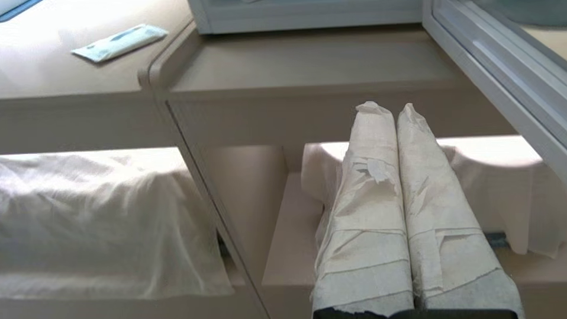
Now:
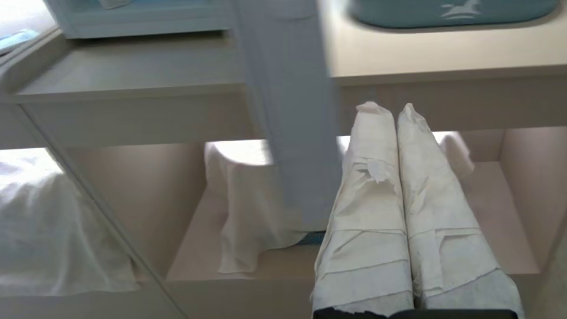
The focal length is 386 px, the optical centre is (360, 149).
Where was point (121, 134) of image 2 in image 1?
[264, 133]
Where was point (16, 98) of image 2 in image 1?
[167, 95]
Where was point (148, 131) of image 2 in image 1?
[296, 130]
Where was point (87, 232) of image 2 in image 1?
[184, 235]
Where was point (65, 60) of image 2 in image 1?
[201, 56]
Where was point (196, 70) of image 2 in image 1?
[357, 67]
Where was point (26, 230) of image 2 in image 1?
[119, 231]
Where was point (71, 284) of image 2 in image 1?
[164, 288]
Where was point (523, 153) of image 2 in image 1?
out of view
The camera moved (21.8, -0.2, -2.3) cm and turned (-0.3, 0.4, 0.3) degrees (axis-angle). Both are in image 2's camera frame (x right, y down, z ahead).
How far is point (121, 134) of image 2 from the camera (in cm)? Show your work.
Match in image 1: (264, 133)
Lens distortion: small
Corrected for the turn = (264, 133) rotated by (0.3, -0.4, -0.3) degrees = (261, 131)
Shift in x = 261 - 121 = 140 px
Pixels from centre = 261 - 360 = -99 px
Depth = (focal length * move right - pixels from centre * move ahead) / shift = (386 * 21.8 - (-99) * (-2.3)) / 140 = (8414.8 - 227.7) / 140 = 8187.1 / 140 = 58.5 cm
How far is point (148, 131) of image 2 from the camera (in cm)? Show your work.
Match in image 1: (296, 130)
Lens distortion: small
Corrected for the turn = (296, 130) rotated by (0.3, -0.4, -0.3) degrees = (293, 128)
Shift in x = 293 - 148 = 145 px
Pixels from centre = 293 - 360 = -67 px
Depth = (focal length * move right - pixels from centre * move ahead) / shift = (386 * 21.8 - (-67) * (-2.3)) / 145 = (8414.8 - 154.1) / 145 = 8260.7 / 145 = 57.0 cm
